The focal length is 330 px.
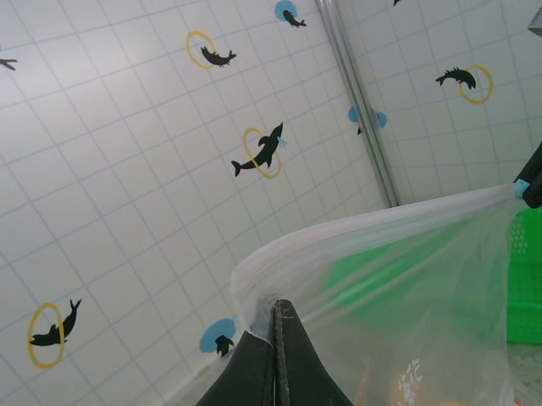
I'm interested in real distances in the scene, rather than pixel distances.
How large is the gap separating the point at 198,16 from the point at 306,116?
1.090ft

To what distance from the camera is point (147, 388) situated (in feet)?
2.10

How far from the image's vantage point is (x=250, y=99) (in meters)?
0.75

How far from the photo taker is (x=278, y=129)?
0.80 m

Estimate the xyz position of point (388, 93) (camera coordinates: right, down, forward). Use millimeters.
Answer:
(307, -289, 858)

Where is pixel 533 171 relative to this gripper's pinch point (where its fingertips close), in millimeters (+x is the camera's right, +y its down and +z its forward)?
(181, -56, 132)

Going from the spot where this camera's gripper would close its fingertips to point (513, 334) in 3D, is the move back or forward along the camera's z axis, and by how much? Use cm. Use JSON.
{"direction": "forward", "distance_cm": 34.8}

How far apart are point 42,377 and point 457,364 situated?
2.045ft

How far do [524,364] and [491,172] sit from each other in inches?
18.47

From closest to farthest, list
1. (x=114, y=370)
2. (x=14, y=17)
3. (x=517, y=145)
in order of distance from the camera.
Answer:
(x=14, y=17), (x=114, y=370), (x=517, y=145)

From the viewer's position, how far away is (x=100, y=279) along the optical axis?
59.2 centimetres

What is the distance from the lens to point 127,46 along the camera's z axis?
610 millimetres

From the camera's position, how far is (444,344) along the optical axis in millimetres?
241

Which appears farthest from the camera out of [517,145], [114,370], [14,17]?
[517,145]

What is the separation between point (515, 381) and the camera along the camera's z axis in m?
0.41

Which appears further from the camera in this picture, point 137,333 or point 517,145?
point 517,145

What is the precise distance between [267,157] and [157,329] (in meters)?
0.44

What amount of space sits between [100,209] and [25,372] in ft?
0.94

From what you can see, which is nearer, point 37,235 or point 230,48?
point 37,235

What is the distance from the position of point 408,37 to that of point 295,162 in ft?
1.26

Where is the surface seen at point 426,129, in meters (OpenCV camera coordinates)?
(0.392, -0.188, 0.828)

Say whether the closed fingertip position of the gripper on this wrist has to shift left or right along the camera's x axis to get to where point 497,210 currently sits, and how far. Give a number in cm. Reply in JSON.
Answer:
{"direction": "right", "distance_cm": 14.8}

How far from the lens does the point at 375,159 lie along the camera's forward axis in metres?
0.96

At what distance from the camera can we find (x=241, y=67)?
74.1 centimetres

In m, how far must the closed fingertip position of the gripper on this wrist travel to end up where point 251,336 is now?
0.03

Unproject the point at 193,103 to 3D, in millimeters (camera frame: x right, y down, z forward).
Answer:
(-157, -208, 681)

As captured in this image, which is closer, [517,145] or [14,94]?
[14,94]
